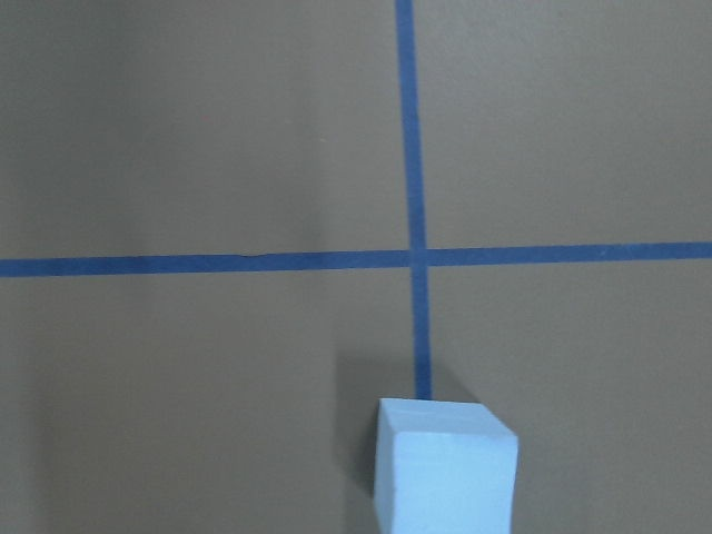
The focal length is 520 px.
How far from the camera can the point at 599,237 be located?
300mm

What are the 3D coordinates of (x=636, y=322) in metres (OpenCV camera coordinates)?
(0.165, 0.031, 0.303)

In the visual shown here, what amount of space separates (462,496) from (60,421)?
22.1 cm

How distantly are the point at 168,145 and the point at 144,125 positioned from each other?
17 millimetres

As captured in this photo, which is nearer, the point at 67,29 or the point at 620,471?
the point at 67,29

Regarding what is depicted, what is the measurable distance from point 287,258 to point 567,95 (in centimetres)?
18.6

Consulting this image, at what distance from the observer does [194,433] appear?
29.3 cm

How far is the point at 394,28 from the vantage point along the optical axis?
29.1 centimetres

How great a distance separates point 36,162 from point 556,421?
0.33 m

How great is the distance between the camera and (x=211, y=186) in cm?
28.9

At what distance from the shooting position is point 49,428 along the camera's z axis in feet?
0.95

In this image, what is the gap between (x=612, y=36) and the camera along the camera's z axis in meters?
0.30

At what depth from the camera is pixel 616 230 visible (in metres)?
0.30

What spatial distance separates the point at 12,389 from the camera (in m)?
0.29

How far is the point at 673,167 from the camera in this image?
0.988 feet

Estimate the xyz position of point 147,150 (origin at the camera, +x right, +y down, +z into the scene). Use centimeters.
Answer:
(-11.6, -6.6, 28.7)

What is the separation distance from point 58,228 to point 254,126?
0.12 meters

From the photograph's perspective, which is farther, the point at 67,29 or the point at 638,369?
the point at 638,369

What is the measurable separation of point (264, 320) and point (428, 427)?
0.11m

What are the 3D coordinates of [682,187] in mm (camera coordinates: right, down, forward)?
(191, -48, 302)
